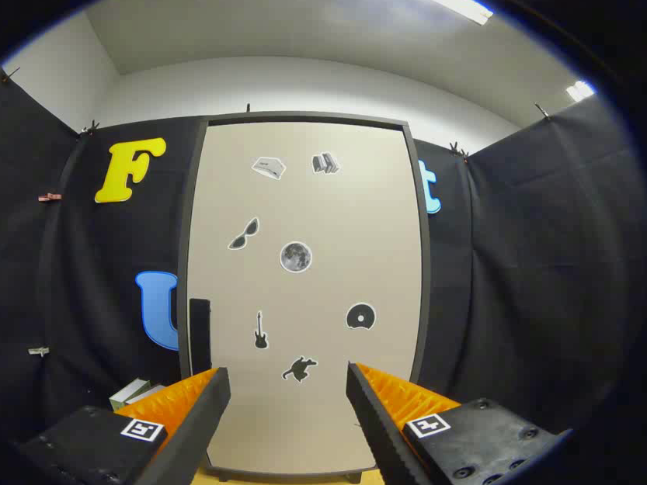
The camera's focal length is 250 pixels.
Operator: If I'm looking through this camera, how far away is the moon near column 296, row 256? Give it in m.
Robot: 0.368 metres
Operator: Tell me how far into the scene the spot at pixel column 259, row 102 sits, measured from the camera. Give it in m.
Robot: 1.073 metres
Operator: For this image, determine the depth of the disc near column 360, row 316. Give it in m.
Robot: 0.360 metres
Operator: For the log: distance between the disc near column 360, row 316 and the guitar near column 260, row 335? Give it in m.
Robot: 0.150 metres
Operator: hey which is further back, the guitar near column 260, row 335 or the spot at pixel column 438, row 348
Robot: The spot at pixel column 438, row 348
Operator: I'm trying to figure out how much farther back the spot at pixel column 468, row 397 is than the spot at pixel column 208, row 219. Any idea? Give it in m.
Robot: 0.400 metres
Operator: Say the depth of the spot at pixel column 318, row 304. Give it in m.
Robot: 0.357 metres
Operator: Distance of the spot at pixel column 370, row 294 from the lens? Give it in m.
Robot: 0.368 metres
